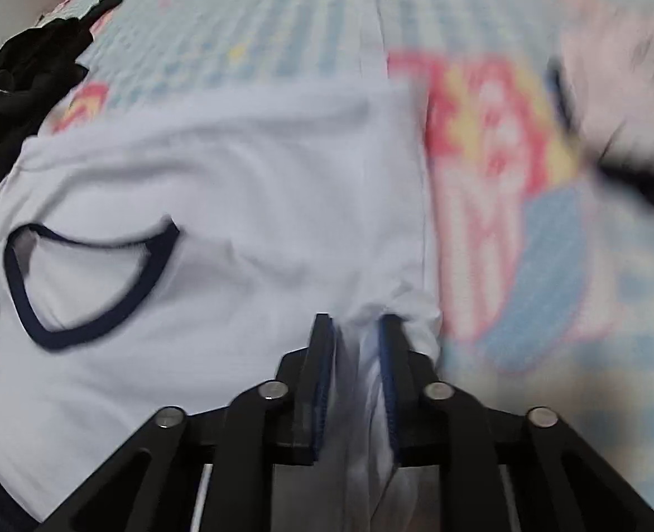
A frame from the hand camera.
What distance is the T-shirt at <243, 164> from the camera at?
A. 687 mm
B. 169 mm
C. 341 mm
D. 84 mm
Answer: B
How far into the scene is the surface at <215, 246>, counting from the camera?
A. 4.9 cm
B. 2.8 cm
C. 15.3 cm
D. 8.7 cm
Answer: C
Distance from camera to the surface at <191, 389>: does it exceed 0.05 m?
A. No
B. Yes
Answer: B
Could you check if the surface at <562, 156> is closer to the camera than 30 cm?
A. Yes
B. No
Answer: A
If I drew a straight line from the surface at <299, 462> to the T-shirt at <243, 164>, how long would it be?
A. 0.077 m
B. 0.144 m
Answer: B
